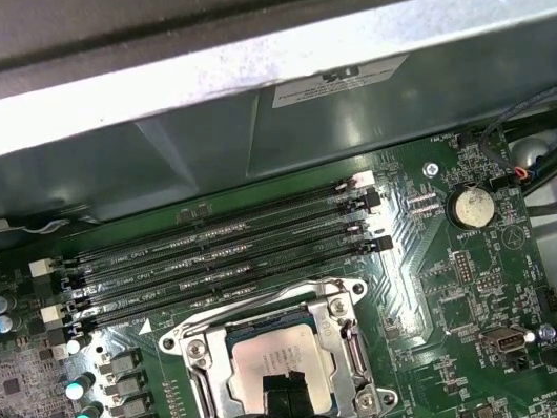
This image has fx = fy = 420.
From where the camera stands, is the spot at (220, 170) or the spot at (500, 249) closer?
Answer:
The spot at (220, 170).
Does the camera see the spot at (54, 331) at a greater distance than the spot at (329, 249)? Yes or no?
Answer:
No.
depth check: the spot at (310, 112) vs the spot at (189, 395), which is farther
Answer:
The spot at (189, 395).
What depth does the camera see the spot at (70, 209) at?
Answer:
167mm.
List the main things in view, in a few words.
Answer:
Motherboard, processor, socket frame, memory slots, coin-cell battery, capacitors, wires, metal case
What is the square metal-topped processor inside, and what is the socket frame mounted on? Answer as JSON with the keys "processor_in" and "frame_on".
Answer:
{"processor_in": "socket frame", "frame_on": "green circuit board"}
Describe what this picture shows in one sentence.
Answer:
A green computer motherboard inside a metal case is seen from above, with a processor in its socket, a bank of memory slots and a round coin-cell battery.
